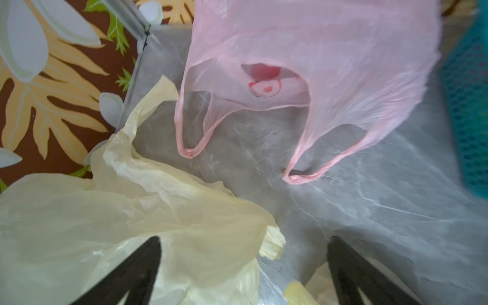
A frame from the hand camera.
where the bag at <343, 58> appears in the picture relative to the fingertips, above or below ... above
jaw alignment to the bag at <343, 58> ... 131 millimeters right / 88 millimeters up
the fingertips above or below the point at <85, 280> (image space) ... above
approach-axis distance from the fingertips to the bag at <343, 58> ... 188 millimeters
